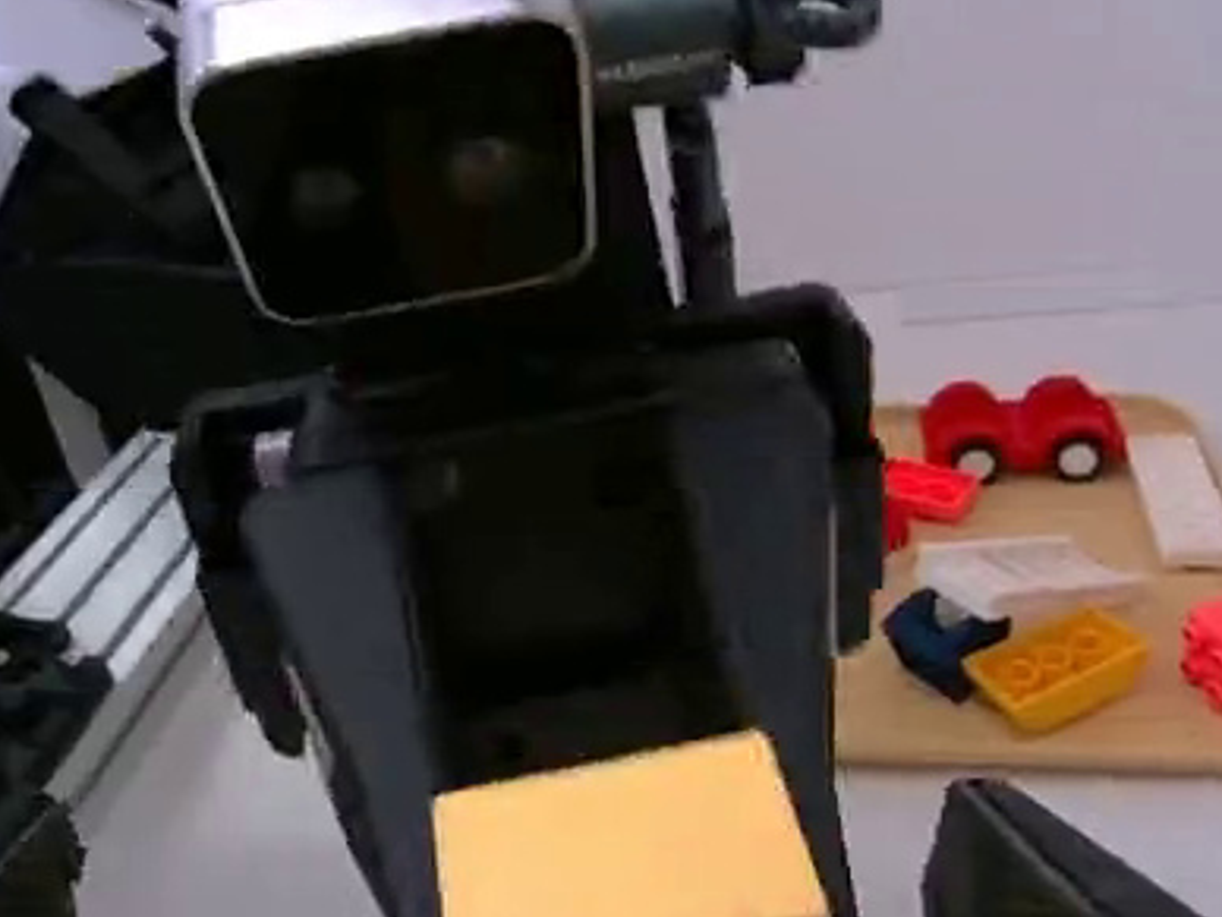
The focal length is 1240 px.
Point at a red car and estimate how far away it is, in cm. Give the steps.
Position in the image: (1059, 433)
Edge pixels: (921, 428), (1119, 428)
Apparent size = 1119 - 921 = 198 px
Real size ≈ 9.4 cm
Depth = focal length × real size / apparent size = 1240 × 9.4 / 198 = 58.9 cm
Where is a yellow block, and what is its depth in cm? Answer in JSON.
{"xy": [634, 905], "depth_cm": 10.5}
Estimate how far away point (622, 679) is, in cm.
17.1
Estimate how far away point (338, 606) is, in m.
0.147
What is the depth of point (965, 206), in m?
0.764
